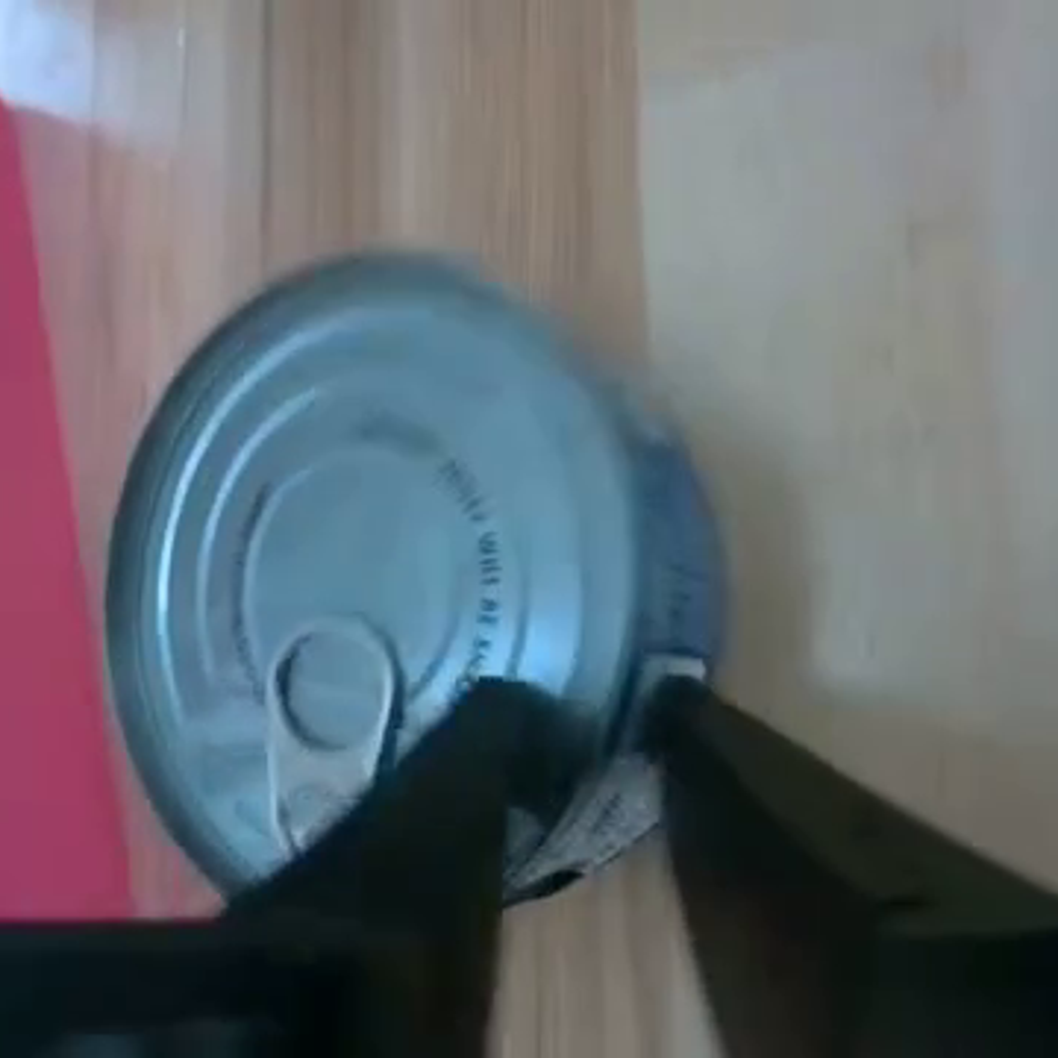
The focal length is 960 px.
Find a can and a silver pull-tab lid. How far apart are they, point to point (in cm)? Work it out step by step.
Can: at (415, 515), depth ≈ 10.8 cm
Silver pull-tab lid: at (336, 686), depth ≈ 10.9 cm
Difference across the image ≈ 2.2 cm
Depth difference = 10.9 - 10.8 = 0.1 cm
Straight-line distance = √(difference across the image² + depth difference²) = √(2.2² + 0.1²) = 2.2 cm
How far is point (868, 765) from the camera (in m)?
0.113
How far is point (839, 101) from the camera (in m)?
0.120
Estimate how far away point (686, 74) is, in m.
0.131
